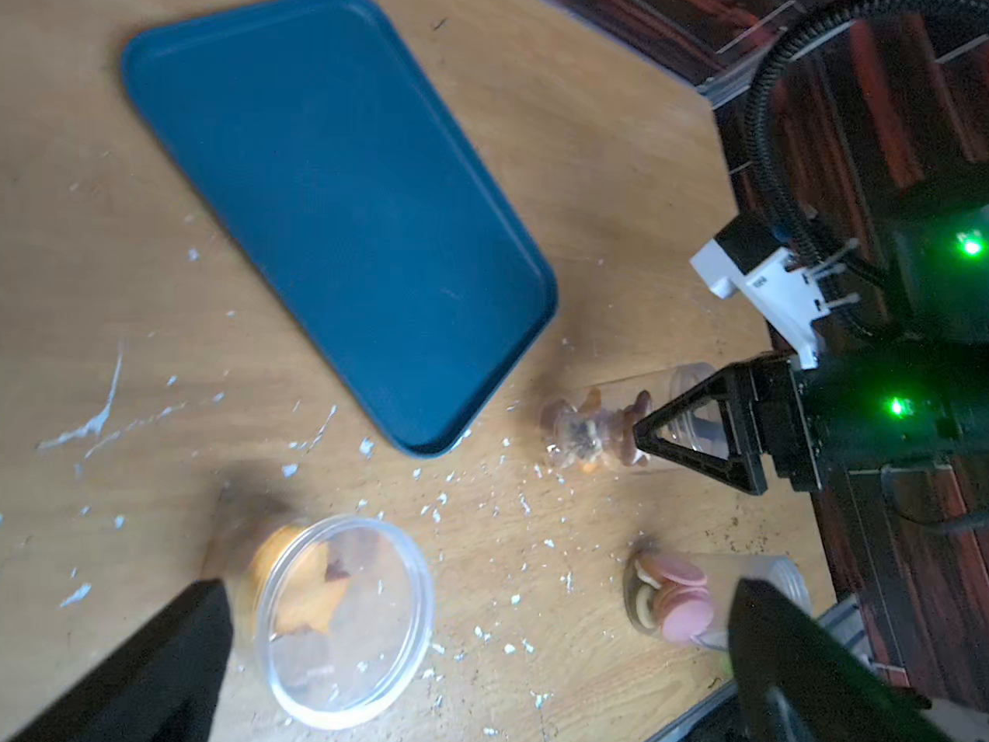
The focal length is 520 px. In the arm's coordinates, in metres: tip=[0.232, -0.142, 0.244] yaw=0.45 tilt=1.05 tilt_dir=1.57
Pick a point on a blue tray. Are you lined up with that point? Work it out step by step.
Blue tray: at (289, 103)
Spot straight below the gripper: (261, 588)
Offset right in the image ≈ 0.005 m
Offset up in the image ≈ 0.290 m
Image right, in the arm's axes = (cos(yaw), sin(yaw)) = (cos(0.45), sin(0.45)) = (0.900, 0.435)
Image up, in the arm's axes = (-sin(yaw), cos(yaw)) = (-0.435, 0.900)
Move = offset right × image right + offset up × image up = 0.005 × (0.900, 0.435) + 0.290 × (-0.435, 0.900) = (-0.122, 0.263) m
New position = tip + move = (0.232, -0.142) + (-0.122, 0.263) = (0.110, 0.121) m
Length of the move = √((-0.122)² + 0.263²) = 0.290 m
Lined up (within 0.02 m)? 0.290 ≥ 0.02, so no
